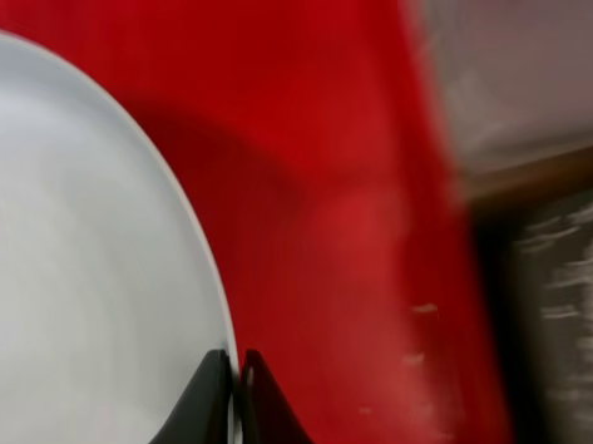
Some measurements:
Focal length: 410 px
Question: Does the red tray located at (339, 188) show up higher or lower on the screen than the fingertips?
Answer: Higher.

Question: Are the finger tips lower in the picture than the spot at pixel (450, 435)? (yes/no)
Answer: No.

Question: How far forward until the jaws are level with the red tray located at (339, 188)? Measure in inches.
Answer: 4.2 inches.

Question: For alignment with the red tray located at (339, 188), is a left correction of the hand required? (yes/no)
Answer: No.

